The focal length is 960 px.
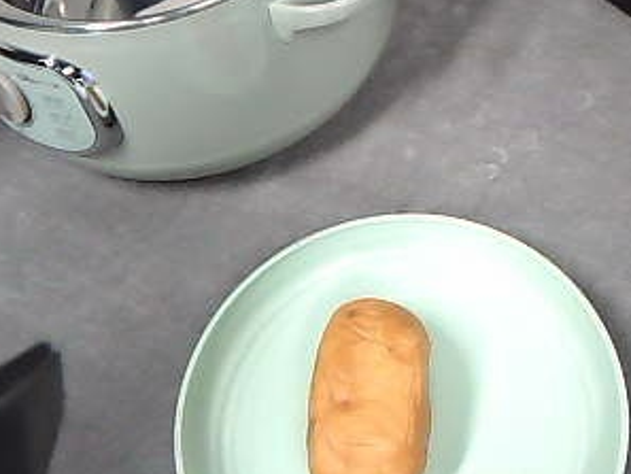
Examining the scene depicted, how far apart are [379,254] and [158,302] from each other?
0.121m

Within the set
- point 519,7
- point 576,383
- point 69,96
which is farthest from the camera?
point 519,7

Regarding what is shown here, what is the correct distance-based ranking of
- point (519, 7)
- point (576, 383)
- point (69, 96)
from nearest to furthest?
point (576, 383)
point (69, 96)
point (519, 7)

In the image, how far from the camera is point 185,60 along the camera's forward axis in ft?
1.507

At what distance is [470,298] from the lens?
1.552 feet

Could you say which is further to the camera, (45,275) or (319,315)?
(45,275)

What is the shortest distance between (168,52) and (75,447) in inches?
7.65

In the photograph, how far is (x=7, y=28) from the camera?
0.465 m

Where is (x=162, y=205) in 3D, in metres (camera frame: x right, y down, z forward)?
(-0.087, -0.018, 0.553)

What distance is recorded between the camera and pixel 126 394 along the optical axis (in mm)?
490

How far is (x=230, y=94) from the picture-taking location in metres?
0.481

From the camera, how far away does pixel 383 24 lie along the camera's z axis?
1.683ft

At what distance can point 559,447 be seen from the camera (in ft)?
1.401

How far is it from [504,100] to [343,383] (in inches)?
8.77

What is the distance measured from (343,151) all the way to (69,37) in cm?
17.1

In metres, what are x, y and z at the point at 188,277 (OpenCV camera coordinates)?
(-0.068, 0.021, 0.522)

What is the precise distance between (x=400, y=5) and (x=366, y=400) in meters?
0.303

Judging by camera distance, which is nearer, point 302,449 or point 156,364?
point 302,449

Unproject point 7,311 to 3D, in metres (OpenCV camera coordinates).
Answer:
(-0.165, 0.039, 0.531)

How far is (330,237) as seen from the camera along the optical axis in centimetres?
49.1

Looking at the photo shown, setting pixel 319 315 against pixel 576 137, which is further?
pixel 576 137

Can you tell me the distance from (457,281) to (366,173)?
9.5 cm

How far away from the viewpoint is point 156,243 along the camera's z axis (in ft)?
1.768
